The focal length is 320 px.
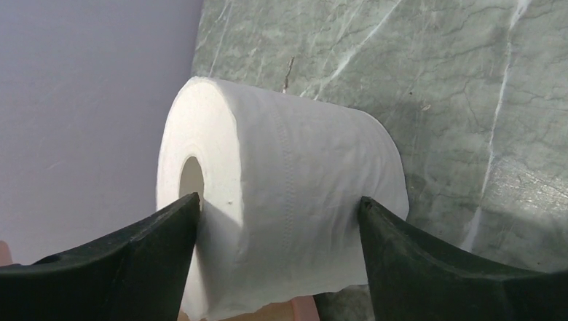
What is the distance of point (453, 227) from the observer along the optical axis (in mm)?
147

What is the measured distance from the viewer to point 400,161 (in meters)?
0.170

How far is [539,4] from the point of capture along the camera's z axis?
0.123 metres

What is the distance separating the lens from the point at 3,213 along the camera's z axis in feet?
1.637

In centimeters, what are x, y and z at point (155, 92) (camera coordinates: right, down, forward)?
(-22.1, -11.6, 54.6)

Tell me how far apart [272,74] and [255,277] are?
21.1cm

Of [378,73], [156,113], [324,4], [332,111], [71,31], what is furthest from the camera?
[156,113]

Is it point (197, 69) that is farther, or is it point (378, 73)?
point (197, 69)

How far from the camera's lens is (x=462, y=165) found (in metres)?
0.145

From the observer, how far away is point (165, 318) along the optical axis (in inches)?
4.19

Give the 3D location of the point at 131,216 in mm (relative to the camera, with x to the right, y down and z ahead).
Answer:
(-288, 106, 601)

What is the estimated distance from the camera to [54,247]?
554mm

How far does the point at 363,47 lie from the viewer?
7.91 inches

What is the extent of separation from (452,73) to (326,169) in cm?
8.1

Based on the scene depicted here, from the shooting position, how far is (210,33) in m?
0.438

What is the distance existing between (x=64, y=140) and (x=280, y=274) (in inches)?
20.33

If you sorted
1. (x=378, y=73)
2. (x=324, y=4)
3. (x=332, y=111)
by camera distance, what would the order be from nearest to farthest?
1. (x=332, y=111)
2. (x=378, y=73)
3. (x=324, y=4)

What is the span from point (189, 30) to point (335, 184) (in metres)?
0.500

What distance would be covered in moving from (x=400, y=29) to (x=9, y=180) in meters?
0.587

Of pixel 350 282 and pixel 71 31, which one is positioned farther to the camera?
pixel 71 31

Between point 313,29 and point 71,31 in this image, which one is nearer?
point 313,29

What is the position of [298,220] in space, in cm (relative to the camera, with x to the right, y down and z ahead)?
(0.6, 2.4, 12.6)

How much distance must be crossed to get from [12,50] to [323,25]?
1.487 feet
